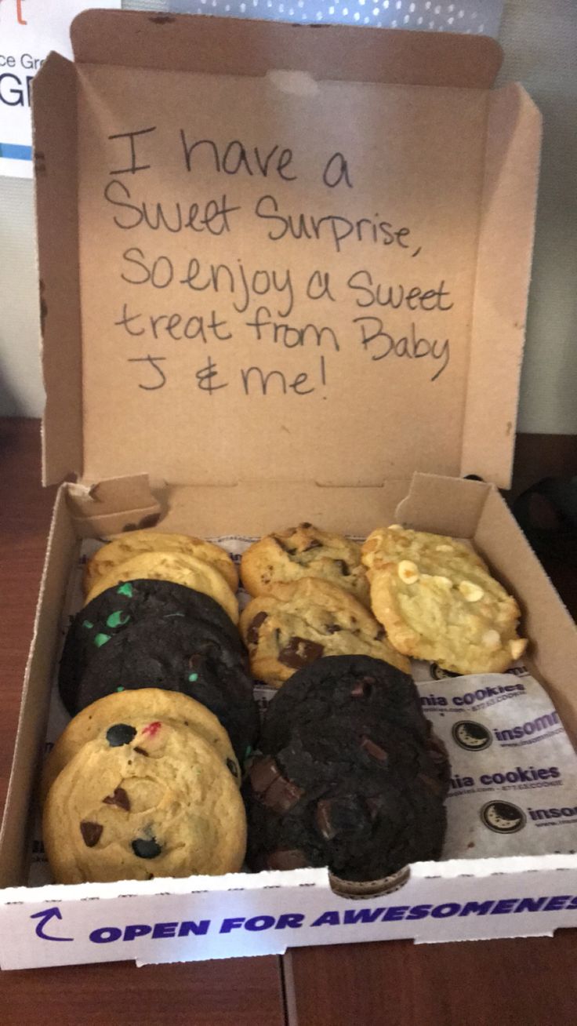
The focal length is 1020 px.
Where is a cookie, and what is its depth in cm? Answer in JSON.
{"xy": [143, 808], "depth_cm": 36.8}
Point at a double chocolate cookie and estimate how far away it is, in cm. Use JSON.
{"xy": [347, 773], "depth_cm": 38.8}
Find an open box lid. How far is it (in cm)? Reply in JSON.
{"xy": [280, 252], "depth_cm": 50.5}
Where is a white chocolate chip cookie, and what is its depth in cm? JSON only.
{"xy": [447, 612], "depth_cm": 48.8}
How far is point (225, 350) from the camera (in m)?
0.518
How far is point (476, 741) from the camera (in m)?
0.454
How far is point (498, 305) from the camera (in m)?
0.511
